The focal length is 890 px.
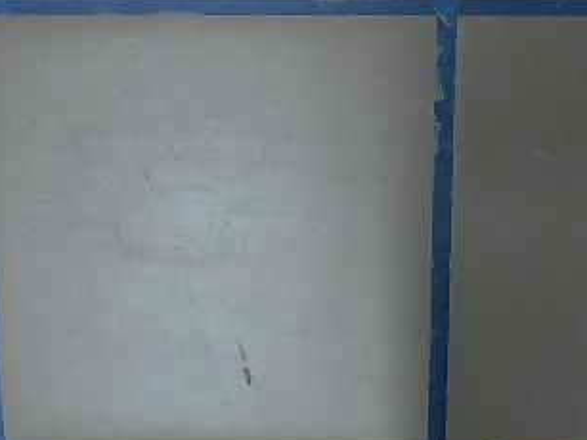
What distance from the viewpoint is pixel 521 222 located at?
0.45m

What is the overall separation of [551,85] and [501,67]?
27mm

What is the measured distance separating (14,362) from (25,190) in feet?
0.31

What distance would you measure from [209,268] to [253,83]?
3.93 inches

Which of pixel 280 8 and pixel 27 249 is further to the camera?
pixel 27 249

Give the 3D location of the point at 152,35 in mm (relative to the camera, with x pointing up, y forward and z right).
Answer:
(92, 450, -70)

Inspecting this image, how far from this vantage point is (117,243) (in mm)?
473

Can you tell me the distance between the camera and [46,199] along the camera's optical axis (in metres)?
0.47

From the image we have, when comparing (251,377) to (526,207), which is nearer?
(526,207)

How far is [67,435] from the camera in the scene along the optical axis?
496 mm

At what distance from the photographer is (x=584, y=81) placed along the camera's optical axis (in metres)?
0.44

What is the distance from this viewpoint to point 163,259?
0.47m

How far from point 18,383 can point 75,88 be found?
16.3 centimetres

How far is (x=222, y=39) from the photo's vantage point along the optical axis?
17.61 inches

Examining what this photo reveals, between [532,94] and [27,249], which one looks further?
[27,249]

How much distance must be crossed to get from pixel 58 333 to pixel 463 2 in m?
0.27

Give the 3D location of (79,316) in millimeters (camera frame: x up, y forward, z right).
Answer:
(-51, 482, -113)

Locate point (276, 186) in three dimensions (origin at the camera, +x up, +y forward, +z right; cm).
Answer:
(1.7, 46.0, -0.9)

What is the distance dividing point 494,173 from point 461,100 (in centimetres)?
4.1

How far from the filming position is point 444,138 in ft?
1.47

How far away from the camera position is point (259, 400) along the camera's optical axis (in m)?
0.48
